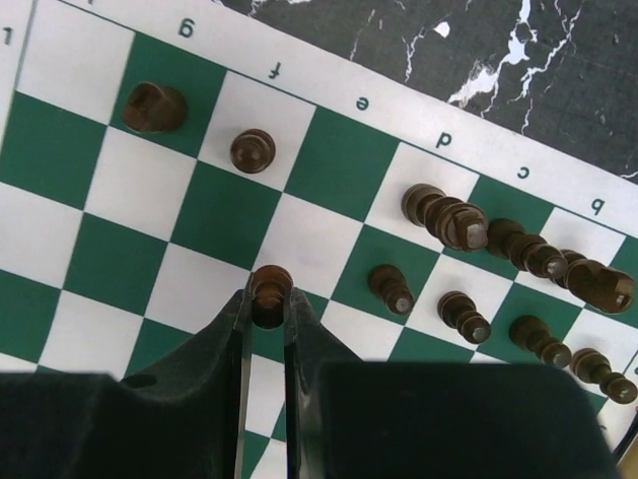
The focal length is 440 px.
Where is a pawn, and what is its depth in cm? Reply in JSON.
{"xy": [530, 335], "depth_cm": 19.2}
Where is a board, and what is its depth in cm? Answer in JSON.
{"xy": [102, 230], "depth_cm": 18.4}
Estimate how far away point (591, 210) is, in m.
0.188
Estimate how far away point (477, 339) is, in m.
0.173
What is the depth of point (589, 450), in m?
0.030
